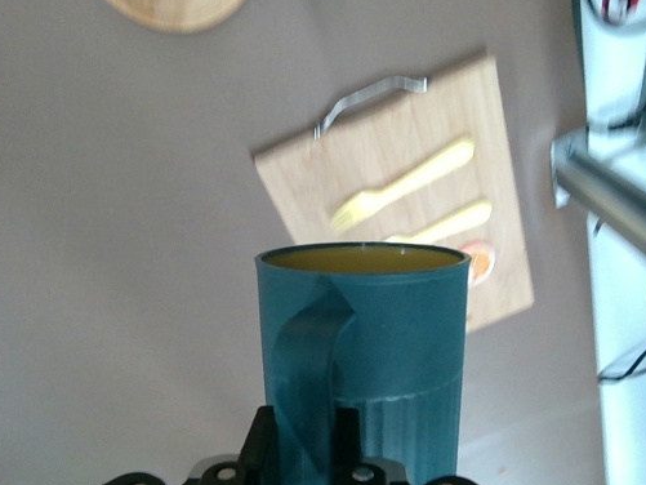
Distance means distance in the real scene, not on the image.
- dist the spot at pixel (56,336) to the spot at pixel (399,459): 50.8 cm.
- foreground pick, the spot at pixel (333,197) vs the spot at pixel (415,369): The spot at pixel (415,369).
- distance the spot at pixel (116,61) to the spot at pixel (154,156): 8.5 cm.
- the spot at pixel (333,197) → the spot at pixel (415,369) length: 36.6 cm.
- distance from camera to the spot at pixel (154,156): 46.3 cm.
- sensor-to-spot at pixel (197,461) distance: 70.4 cm.
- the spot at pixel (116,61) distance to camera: 41.7 cm.
